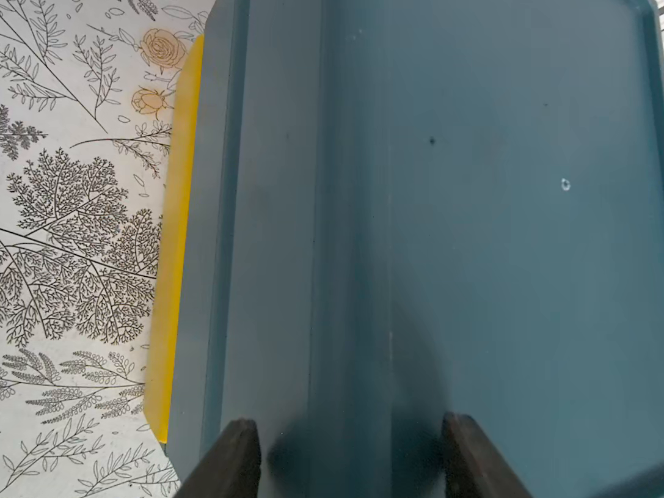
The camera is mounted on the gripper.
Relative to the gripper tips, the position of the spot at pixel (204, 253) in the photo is higher.
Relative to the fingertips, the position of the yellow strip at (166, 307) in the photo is higher.
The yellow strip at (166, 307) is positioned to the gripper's left.
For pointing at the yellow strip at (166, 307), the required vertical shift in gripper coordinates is down.
